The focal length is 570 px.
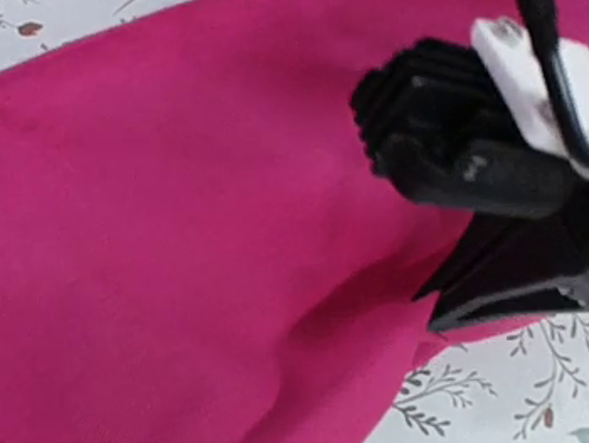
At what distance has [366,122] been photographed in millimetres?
124

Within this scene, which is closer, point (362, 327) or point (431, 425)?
point (362, 327)

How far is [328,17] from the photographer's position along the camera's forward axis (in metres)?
0.270

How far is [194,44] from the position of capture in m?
0.250

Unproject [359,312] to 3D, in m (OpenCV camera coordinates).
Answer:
(0.026, 0.036, 0.223)

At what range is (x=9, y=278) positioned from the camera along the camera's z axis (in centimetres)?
20.1

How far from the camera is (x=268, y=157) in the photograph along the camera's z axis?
24.4 cm

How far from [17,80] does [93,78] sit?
0.034 m

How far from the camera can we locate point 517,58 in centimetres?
11.5

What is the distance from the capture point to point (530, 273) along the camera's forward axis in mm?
171

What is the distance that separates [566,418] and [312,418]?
0.153m

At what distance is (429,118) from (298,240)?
13.3cm

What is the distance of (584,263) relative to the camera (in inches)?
6.05

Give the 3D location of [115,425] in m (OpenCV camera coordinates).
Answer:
(-0.066, 0.074, 0.193)

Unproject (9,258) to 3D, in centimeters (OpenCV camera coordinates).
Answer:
(-11.0, 1.2, 20.4)

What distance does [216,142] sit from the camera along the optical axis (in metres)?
0.241

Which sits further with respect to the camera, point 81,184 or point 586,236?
point 81,184

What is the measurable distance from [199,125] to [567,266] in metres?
0.157

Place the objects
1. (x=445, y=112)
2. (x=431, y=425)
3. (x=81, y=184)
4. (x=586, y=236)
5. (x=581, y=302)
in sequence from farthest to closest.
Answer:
(x=431, y=425) → (x=81, y=184) → (x=581, y=302) → (x=586, y=236) → (x=445, y=112)

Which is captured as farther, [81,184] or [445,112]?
[81,184]

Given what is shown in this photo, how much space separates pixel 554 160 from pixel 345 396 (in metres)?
0.125

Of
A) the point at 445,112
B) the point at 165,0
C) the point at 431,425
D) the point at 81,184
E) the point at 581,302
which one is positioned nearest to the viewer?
the point at 445,112
